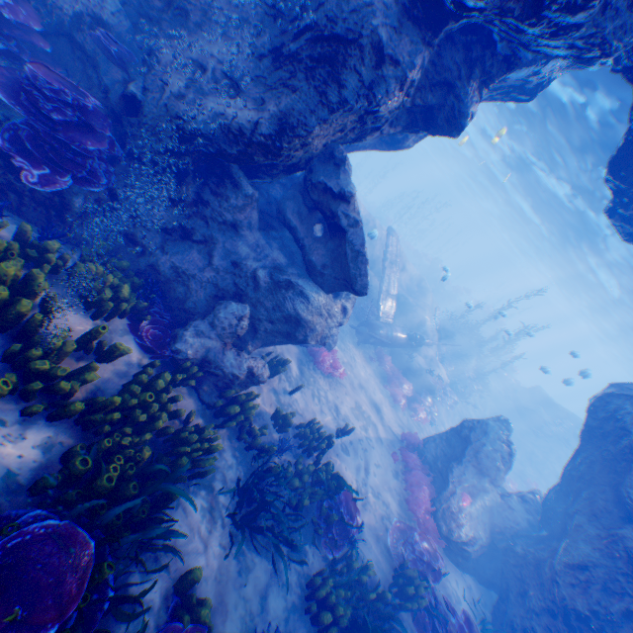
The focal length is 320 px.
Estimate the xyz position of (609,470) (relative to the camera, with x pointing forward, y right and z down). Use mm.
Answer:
(9203, 8527, 4472)

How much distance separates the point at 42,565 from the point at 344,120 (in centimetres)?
717

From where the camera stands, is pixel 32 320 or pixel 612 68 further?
pixel 612 68

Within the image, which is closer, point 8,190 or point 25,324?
point 25,324

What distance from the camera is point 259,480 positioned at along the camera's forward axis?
721 cm

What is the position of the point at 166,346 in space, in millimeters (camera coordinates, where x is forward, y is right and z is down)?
(6121, -2898, 583)

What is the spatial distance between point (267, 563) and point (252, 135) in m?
7.94

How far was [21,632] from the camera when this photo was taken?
251 cm

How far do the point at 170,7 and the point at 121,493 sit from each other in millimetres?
8465

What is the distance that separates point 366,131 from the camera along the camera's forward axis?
6.71 meters

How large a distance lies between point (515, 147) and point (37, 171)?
85.9ft

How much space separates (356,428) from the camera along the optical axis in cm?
1114

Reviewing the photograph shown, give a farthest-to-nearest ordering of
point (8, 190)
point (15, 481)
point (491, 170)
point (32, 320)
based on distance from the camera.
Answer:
point (491, 170), point (8, 190), point (32, 320), point (15, 481)

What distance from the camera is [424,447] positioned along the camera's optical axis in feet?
41.6

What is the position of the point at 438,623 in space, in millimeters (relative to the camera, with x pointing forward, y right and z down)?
(7934, 3062, 7698)

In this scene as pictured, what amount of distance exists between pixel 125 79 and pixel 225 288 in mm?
4520

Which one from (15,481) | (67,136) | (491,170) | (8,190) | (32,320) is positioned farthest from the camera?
(491,170)

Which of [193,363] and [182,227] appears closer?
[193,363]

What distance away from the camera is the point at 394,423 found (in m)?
14.3

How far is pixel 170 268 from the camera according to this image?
6.98 m

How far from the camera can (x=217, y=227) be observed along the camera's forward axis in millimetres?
7227

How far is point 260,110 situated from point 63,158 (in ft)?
11.4

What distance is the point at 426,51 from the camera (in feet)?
18.7
